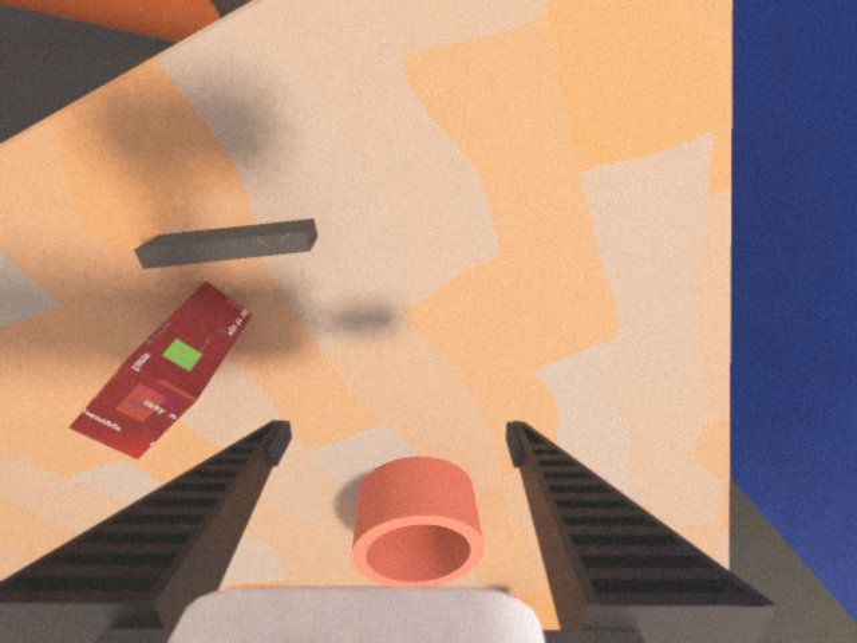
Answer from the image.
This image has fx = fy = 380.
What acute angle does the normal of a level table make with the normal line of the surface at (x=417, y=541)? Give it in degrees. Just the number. 90
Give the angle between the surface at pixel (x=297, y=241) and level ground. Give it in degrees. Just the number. 0
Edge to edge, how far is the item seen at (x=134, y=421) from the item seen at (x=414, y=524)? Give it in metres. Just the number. 0.145
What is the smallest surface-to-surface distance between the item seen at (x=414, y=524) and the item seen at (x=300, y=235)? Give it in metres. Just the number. 0.180
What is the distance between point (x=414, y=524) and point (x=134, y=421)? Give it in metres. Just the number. 0.177
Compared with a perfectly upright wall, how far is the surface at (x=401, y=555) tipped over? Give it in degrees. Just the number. 0
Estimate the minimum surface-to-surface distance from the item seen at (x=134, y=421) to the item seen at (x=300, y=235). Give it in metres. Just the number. 0.017
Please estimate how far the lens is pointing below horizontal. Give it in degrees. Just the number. 59
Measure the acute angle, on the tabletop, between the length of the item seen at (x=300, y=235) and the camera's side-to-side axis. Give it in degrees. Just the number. 5
